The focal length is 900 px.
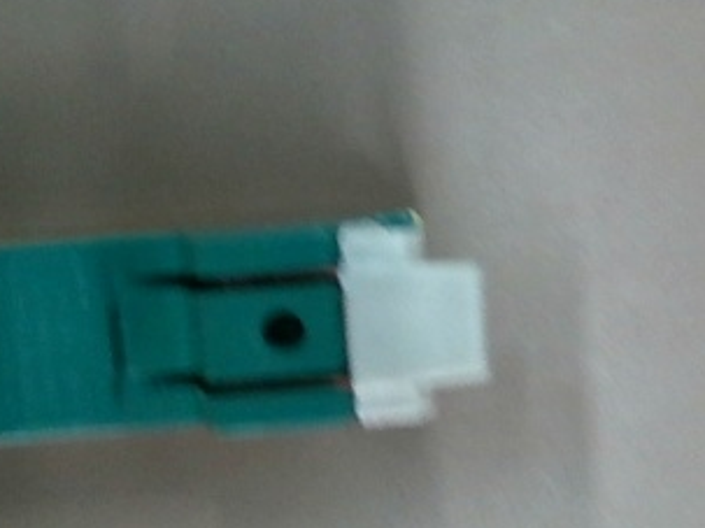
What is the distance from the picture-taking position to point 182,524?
0.232 m

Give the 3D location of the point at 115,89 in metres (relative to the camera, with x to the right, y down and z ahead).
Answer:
(-0.058, -0.043, 0.230)

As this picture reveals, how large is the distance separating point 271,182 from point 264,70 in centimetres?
2.8

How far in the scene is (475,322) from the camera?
176 millimetres

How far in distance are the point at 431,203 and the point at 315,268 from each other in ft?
0.169

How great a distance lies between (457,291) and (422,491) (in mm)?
75

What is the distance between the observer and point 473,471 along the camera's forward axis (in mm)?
228

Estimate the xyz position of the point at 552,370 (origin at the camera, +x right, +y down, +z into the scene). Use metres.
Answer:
(0.051, 0.027, 0.227)

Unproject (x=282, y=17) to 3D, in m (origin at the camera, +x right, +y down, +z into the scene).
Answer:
(-0.017, -0.061, 0.228)

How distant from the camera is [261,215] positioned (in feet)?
0.751

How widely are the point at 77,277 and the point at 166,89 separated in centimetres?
5.5

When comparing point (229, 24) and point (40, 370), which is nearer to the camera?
point (40, 370)

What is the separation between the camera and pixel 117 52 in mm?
230

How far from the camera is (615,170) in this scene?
0.737 feet

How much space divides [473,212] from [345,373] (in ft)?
0.206

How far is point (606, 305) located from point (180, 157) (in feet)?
0.372

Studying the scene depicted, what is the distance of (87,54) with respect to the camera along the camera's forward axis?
23.0 cm

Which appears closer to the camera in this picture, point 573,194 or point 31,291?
point 31,291

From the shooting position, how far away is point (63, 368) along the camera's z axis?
203 millimetres

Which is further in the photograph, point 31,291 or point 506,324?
point 506,324

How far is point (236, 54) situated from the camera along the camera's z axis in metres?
0.228
